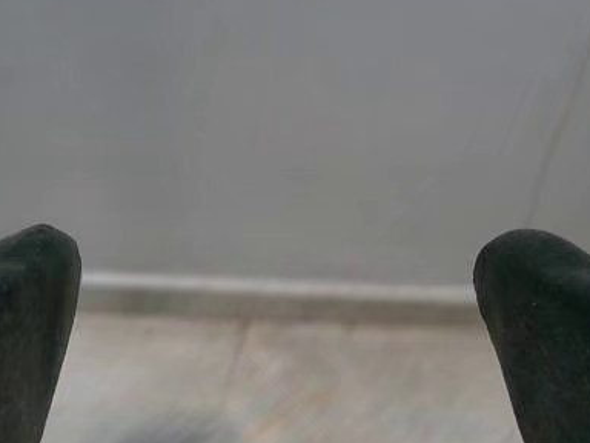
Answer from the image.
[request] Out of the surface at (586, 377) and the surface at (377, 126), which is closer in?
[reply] The surface at (586, 377)
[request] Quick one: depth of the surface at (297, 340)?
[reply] 1.046 m
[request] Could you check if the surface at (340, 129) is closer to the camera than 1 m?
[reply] Yes
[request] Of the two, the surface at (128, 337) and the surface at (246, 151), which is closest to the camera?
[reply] The surface at (246, 151)
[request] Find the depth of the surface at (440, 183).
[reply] 0.880 m
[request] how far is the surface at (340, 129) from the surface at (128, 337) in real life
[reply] 0.508 m
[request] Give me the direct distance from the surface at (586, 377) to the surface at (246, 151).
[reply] 0.783 m
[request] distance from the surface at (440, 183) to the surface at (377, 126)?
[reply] 0.130 m
